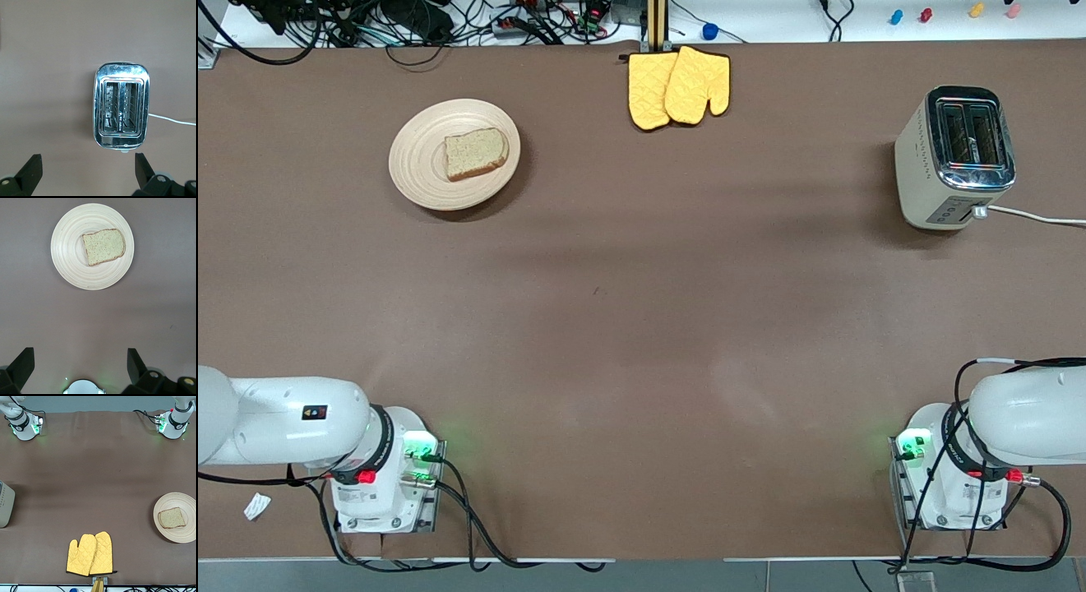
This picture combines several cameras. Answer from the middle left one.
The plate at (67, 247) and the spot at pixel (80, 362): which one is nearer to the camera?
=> The plate at (67, 247).
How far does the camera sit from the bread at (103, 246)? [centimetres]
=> Approximately 58.0 cm.
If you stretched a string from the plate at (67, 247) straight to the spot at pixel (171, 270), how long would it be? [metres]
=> Somewhere around 0.415 m.
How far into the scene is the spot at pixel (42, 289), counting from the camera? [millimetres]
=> About 639 mm.
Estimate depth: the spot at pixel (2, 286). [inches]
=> Approximately 24.8 in.
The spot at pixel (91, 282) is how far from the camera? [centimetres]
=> 60.7 cm from the camera.
